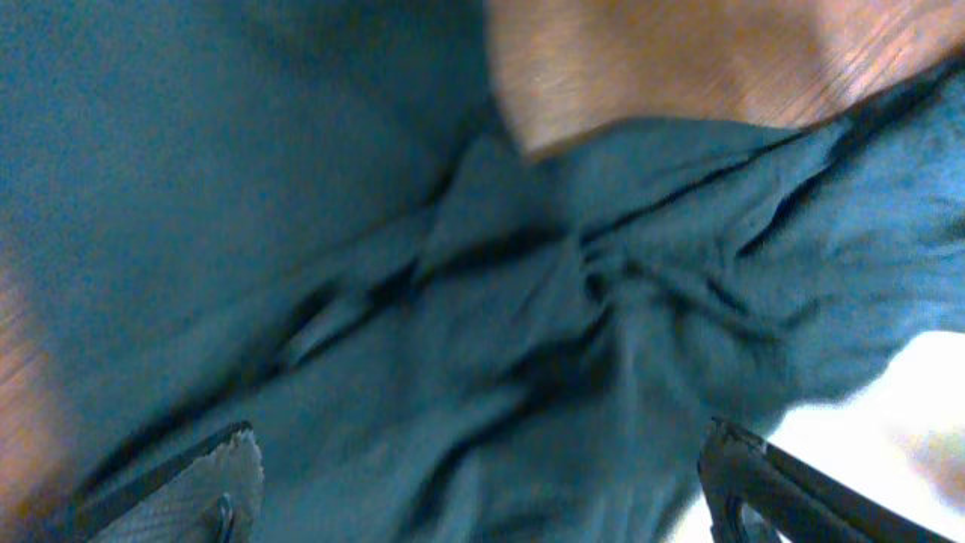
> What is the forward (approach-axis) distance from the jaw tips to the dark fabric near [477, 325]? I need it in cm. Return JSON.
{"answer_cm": 12.2}
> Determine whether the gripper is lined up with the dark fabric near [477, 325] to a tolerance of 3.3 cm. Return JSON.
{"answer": false}
